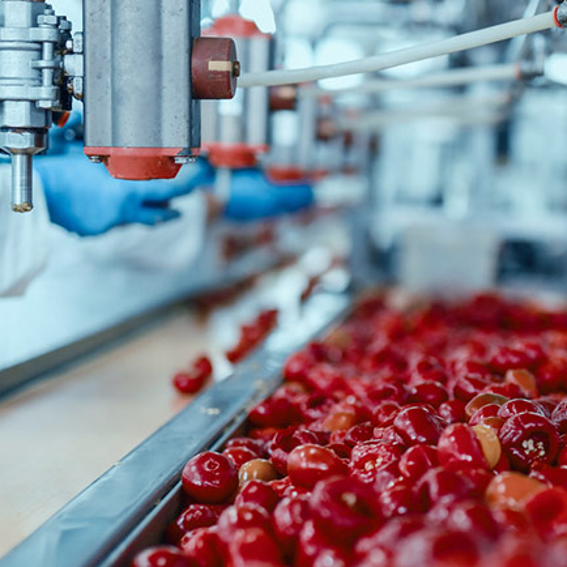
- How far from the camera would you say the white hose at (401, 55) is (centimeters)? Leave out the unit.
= 118.9
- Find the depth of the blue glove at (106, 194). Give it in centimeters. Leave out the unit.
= 151.4
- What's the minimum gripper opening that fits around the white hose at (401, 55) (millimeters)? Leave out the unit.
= 11
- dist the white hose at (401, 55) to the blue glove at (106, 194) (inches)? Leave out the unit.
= 18.1
